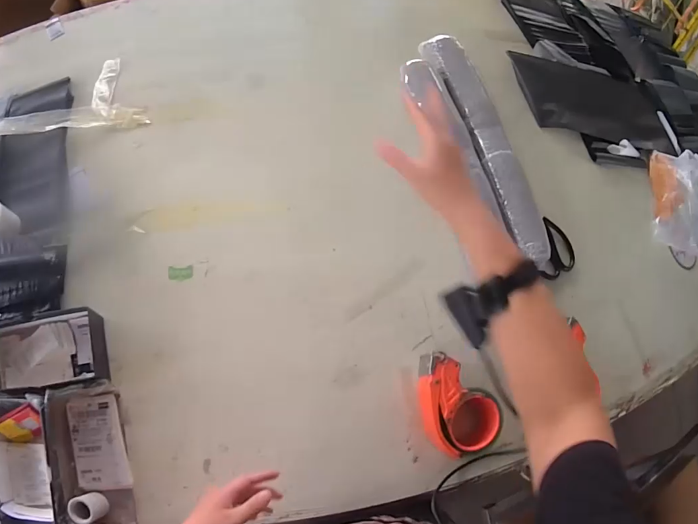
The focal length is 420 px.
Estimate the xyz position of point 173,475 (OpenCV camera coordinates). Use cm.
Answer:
(-23.4, 30.4, 48.8)

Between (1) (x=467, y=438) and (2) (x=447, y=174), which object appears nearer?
(2) (x=447, y=174)

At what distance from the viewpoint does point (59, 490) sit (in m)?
0.41

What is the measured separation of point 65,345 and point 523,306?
0.60 metres

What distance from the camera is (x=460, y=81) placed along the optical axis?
74.7 cm

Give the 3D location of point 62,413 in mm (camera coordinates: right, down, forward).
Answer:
(-410, 233, 473)

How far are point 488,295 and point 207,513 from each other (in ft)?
1.22

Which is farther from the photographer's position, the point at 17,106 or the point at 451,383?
the point at 17,106

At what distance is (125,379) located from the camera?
0.52 meters

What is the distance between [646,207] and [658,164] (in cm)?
16.8

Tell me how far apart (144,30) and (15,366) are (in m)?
0.78

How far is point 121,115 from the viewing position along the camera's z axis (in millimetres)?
677

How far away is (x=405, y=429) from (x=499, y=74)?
0.78 m

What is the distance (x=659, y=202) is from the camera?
80.7cm

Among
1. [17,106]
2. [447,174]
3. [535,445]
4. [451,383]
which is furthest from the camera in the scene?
[17,106]

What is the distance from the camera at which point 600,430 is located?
0.972 feet

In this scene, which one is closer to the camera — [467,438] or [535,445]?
[535,445]

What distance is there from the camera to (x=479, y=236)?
38.8 centimetres

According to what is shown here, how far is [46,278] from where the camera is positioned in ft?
1.74

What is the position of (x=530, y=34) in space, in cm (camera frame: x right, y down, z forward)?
(53.0, -61.0, 94.7)

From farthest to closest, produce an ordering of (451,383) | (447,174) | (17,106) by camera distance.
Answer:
(17,106), (451,383), (447,174)

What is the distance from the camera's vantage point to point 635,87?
96.6cm

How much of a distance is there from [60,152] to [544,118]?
102.3 cm
